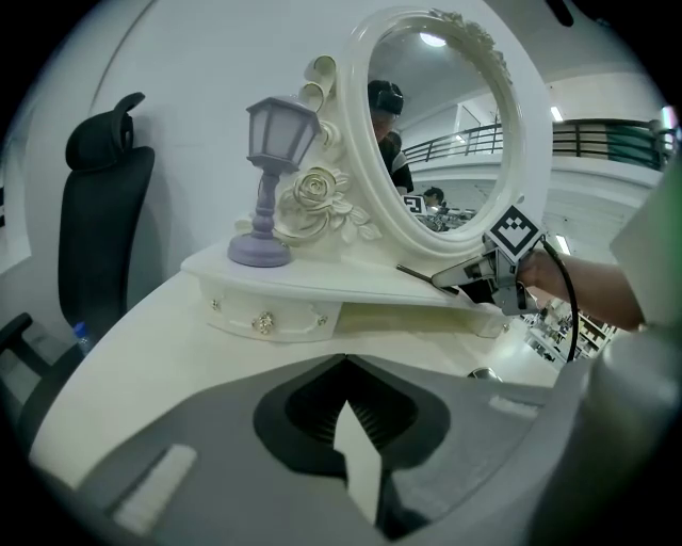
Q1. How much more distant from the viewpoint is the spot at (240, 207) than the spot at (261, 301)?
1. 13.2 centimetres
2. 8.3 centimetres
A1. 1.

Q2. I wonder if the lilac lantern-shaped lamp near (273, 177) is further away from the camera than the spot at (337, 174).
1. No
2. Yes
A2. 1.

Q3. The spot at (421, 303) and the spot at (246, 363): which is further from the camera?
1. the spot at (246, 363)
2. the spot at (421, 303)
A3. 2.

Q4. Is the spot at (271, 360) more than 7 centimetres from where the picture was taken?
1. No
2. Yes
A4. 2.

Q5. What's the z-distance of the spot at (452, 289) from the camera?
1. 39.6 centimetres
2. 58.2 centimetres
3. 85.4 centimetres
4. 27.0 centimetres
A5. 4.

